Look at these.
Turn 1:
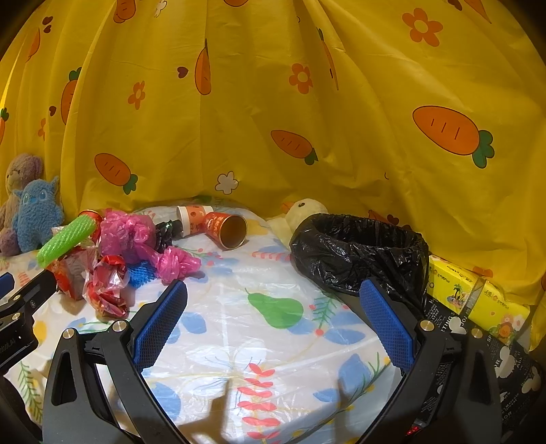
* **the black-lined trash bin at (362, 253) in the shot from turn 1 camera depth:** 26.6 centimeters
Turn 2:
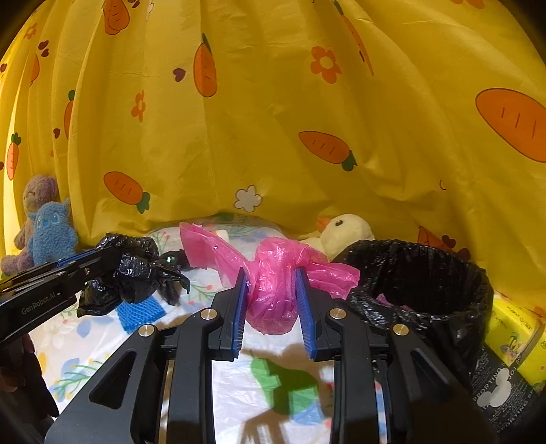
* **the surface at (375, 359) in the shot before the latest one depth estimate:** 18.8 centimeters
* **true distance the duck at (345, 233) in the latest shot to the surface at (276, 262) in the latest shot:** 34.9 centimeters
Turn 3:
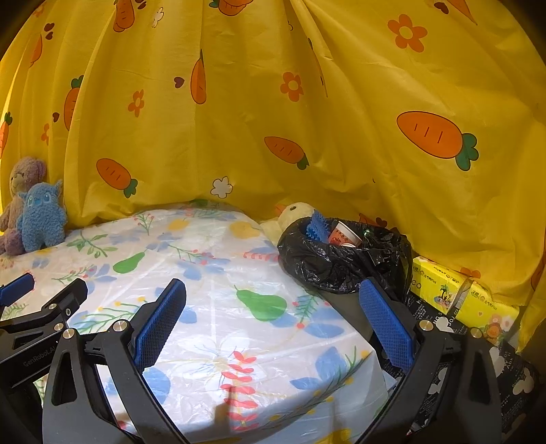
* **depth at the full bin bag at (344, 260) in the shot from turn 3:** 29.0 centimeters
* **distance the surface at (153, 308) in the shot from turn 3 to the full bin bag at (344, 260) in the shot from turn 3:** 26.5 centimeters
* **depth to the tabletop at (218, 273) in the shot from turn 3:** 37.2 centimeters
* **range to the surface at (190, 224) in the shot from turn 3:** 54.3 centimeters
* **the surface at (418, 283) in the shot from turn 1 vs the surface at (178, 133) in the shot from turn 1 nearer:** the surface at (418, 283) in the shot from turn 1
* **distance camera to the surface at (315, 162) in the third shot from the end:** 64.7 centimeters
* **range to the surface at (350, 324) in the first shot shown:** 24.5 centimeters
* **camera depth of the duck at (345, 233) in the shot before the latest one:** 42.6 centimeters
